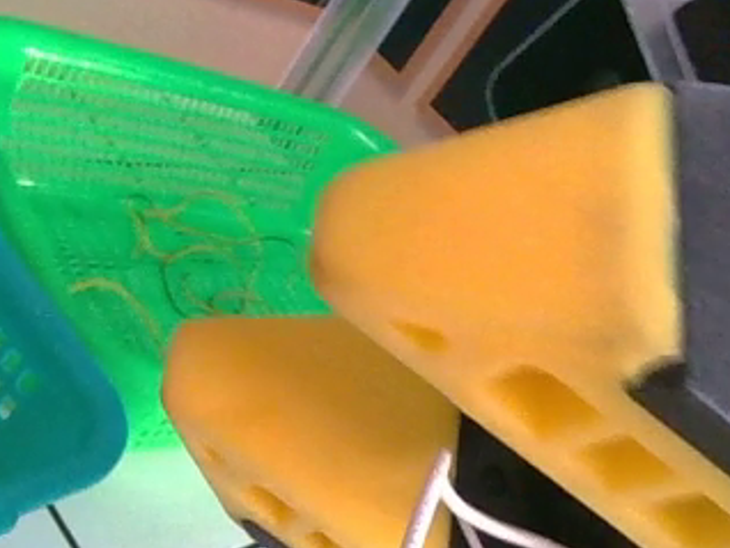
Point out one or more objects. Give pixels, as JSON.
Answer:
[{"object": "white wire", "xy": [414, 539]}, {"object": "yellow wire", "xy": [159, 260]}]

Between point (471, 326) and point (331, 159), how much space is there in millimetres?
615

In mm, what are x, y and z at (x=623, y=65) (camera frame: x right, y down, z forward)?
(49, -40, 177)

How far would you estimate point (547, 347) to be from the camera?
88mm

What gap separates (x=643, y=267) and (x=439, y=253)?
0.79 inches

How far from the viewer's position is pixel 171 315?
547mm

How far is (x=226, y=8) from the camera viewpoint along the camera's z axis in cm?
75.1

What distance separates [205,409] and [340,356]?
2.7 cm

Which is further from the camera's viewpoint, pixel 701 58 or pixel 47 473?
pixel 47 473

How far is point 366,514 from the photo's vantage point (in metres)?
0.144

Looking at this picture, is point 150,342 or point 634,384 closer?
point 634,384

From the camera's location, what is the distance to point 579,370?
0.088 m

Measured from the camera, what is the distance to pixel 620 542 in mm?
140

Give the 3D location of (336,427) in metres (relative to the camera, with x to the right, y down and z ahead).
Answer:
(-0.005, 0.026, 0.149)

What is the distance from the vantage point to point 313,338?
0.155 meters

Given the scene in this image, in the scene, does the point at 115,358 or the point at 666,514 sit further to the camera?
the point at 115,358

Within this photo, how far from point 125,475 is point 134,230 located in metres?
0.198

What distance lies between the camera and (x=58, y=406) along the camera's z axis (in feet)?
1.046
